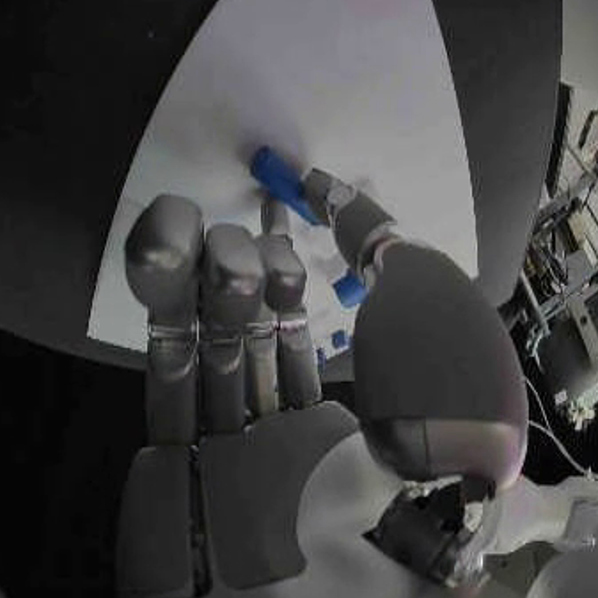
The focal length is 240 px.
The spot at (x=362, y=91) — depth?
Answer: 0.093 metres or so.
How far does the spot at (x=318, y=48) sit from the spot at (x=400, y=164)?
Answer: approx 0.079 metres
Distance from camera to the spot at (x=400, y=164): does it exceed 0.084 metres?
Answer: yes
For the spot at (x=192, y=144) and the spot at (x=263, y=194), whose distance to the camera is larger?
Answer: It's the spot at (x=263, y=194).
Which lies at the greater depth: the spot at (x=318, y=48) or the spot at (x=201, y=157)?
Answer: I'd go with the spot at (x=201, y=157).
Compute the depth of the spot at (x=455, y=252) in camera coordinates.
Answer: I'd estimate 0.225 metres.
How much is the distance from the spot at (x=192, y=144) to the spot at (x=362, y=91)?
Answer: roughly 0.086 metres
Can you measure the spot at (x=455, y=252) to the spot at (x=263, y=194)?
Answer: I get 0.214 metres.
